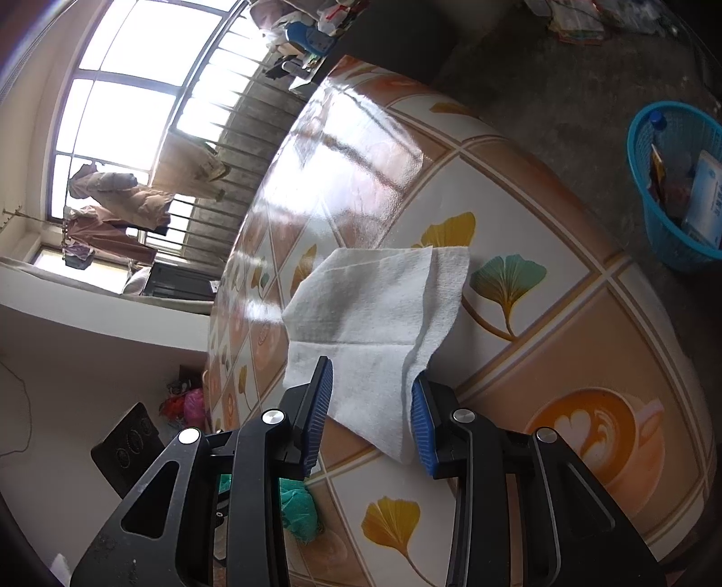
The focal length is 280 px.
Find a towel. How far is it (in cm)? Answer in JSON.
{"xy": [375, 316], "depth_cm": 14.8}
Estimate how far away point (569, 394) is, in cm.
7.2
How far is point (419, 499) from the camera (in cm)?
10.7
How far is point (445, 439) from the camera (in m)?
0.07
